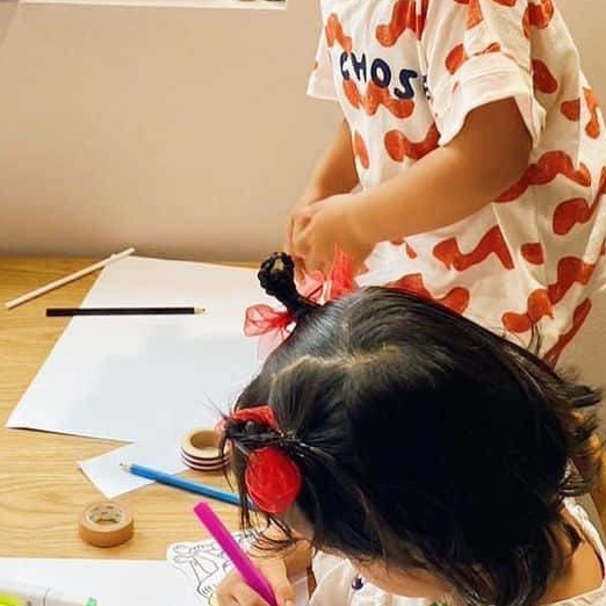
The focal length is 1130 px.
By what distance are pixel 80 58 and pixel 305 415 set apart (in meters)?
0.68

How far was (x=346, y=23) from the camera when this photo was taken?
38.7 inches

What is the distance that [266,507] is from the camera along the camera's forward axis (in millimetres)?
686

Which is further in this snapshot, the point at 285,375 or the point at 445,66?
the point at 445,66

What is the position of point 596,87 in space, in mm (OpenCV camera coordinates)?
(339, -250, 1314)

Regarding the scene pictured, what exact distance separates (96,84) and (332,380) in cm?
68

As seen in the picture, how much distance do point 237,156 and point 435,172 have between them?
48 centimetres

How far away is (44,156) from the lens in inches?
50.9

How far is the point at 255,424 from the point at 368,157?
376 mm

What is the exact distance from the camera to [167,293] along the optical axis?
4.08ft

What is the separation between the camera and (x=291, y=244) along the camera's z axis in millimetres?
986

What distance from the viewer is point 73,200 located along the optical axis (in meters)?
1.32

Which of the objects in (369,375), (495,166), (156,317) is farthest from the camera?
(156,317)

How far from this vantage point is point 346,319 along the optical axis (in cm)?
73

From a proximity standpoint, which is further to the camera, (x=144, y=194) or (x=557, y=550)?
(x=144, y=194)

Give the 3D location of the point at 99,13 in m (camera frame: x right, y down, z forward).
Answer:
(-0.23, -0.32, 1.22)

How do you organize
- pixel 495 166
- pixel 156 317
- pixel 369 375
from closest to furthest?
pixel 369 375 → pixel 495 166 → pixel 156 317

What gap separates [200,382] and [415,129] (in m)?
0.32

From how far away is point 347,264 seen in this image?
86 centimetres

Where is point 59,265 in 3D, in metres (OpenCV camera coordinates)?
(-0.29, -0.04, 1.31)

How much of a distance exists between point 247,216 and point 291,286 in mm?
581

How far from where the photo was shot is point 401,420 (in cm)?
68

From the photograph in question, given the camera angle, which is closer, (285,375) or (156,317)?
(285,375)
